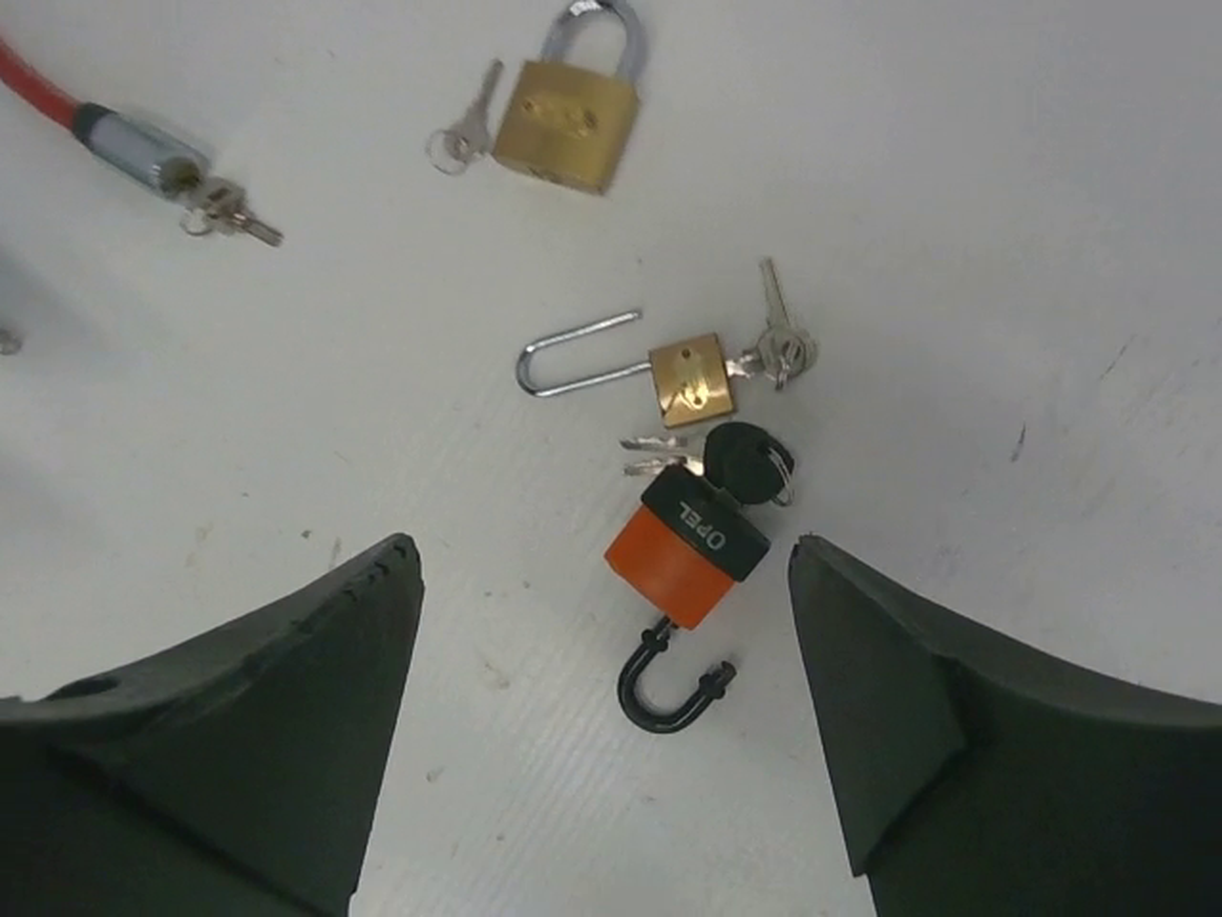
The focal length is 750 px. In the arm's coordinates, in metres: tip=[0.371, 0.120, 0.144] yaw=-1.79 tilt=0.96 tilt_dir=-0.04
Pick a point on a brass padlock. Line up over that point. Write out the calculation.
Brass padlock: pixel (569, 115)
Going straight down, the gripper lands at: (684, 533)
Gap right in the image ≈ -0.042 m
Gap up in the image ≈ 0.153 m
Image right, in the arm's axes = (cos(yaw), sin(yaw)) = (cos(-1.79), sin(-1.79)) = (-0.217, -0.976)
Image up, in the arm's axes = (-sin(yaw), cos(yaw)) = (0.976, -0.217)
Move = gap right × image right + gap up × image up = -0.042 × (-0.217, -0.976) + 0.153 × (0.976, -0.217) = (0.158, 0.008) m
Target = tip + move = (0.371, 0.120) + (0.158, 0.008) = (0.529, 0.128) m
Length of the move = √(0.158² + 0.008²) = 0.158 m
Lined up before moving (within 0.02 m)? 0.158 ≥ 0.02, so no
